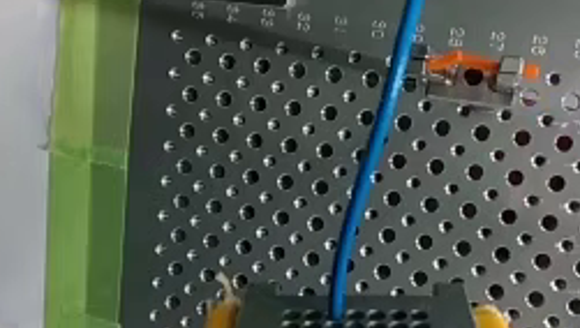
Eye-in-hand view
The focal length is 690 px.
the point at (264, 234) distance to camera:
39.1 centimeters.
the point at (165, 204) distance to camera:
40.5 centimeters.
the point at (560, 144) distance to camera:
33.9 centimeters.
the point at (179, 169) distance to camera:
40.1 centimeters.
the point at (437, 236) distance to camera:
35.8 centimeters.
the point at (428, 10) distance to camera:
35.3 centimeters.
